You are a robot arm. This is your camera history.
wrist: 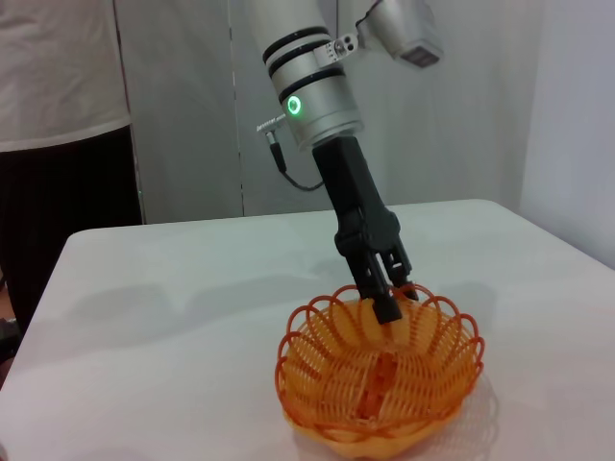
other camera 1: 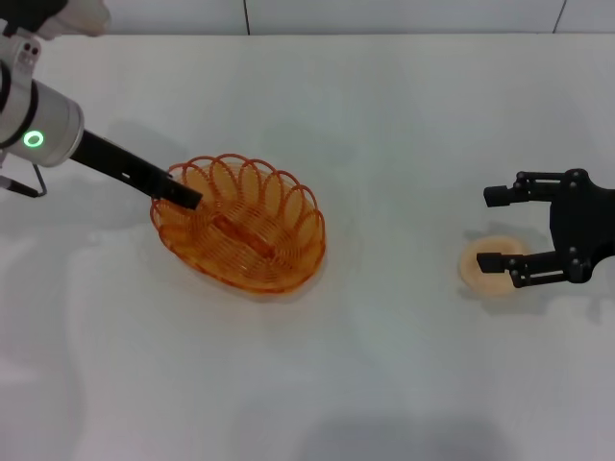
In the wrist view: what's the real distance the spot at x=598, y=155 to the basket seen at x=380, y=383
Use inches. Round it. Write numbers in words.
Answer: Seventeen inches.
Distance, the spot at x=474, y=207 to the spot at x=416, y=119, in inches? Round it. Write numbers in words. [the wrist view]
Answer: Twenty-six inches.
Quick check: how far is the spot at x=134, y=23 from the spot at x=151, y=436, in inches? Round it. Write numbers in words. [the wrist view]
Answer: Sixty-eight inches.
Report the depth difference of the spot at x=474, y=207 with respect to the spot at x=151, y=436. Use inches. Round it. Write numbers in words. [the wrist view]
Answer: Eighteen inches.
